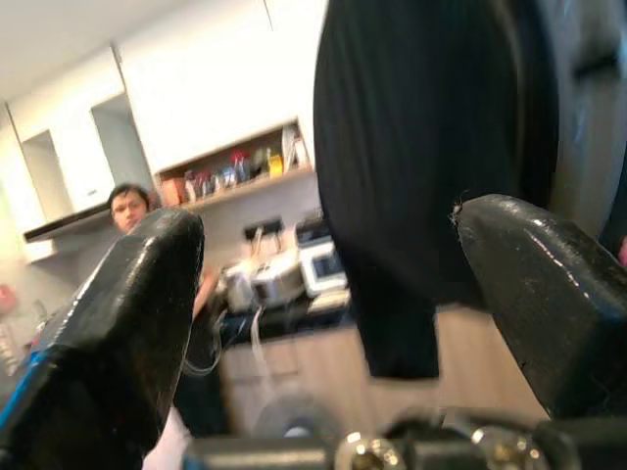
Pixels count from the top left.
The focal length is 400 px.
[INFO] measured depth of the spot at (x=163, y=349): 68 mm
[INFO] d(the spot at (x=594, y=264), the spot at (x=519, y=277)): 14 mm
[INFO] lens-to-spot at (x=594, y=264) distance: 63 mm
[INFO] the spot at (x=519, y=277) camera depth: 76 mm
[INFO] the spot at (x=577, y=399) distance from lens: 66 mm
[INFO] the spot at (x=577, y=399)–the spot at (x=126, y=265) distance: 79 mm
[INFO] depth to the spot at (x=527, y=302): 74 mm
